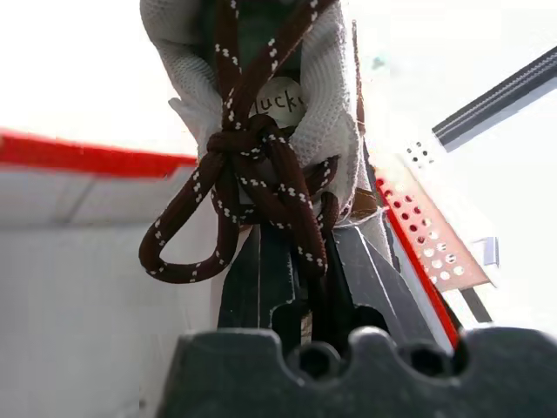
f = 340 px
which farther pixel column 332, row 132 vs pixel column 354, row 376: pixel column 332, row 132
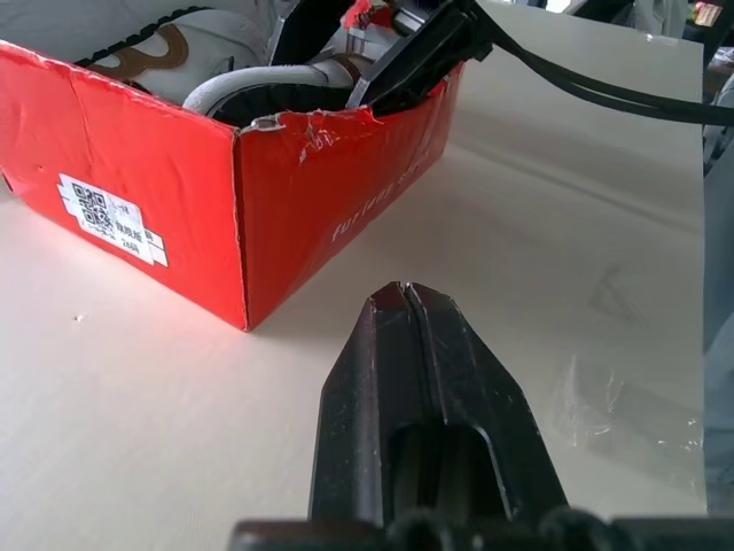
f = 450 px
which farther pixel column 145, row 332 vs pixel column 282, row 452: pixel column 145, row 332
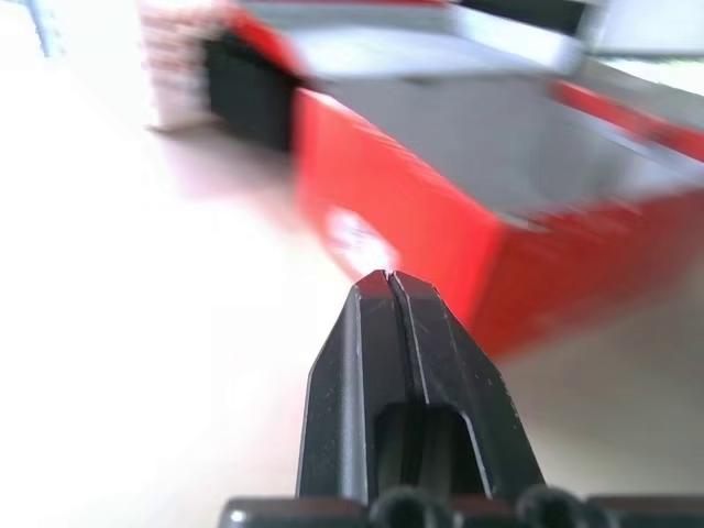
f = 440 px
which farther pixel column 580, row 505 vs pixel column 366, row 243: pixel column 366, row 243
